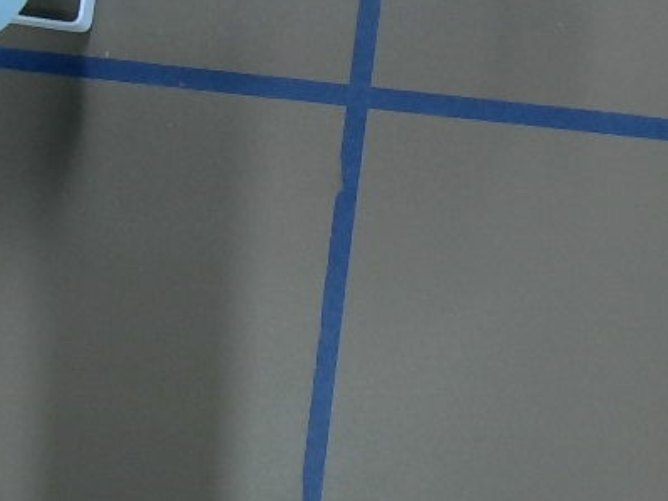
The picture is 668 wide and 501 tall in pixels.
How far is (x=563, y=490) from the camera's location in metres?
0.36

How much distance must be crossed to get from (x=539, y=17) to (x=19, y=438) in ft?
1.01

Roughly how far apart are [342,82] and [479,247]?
0.10 metres

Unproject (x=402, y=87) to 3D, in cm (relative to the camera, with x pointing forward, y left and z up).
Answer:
(34.8, -3.1, 7.4)

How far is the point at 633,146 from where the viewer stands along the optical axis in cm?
35.1

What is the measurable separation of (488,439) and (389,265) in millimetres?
92

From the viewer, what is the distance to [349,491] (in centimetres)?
36.5

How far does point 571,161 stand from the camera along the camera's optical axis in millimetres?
351

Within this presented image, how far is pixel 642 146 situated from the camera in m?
0.35

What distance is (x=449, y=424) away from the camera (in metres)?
0.36

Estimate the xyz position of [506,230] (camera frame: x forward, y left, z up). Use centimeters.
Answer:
(35.4, -7.8, 0.9)

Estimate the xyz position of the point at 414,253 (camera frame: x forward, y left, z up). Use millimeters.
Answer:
(355, -37, -1)

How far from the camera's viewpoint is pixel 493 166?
352 millimetres

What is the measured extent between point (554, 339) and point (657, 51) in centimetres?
13.7

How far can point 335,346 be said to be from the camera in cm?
35.9

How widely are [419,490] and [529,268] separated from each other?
0.373ft

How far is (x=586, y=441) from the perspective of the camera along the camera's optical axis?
363 millimetres

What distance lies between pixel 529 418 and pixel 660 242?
9.9 centimetres
